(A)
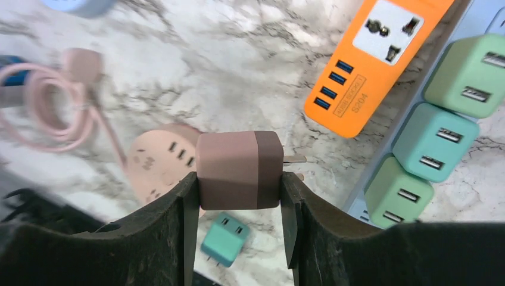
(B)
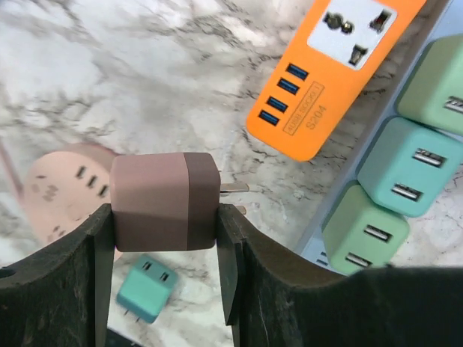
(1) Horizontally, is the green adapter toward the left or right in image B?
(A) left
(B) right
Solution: (B)
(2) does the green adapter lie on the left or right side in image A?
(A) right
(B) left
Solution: (A)
